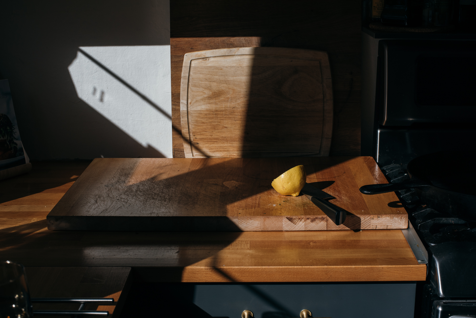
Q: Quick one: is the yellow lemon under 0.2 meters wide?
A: yep
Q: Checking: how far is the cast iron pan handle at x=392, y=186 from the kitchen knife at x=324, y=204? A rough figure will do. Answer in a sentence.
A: Measured point to point, the cast iron pan handle at x=392, y=186 and the kitchen knife at x=324, y=204 are 0.13 meters apart.
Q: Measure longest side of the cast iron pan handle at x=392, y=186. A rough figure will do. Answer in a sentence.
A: Judging from the image, the cast iron pan handle at x=392, y=186 is about 0.13 meters long.
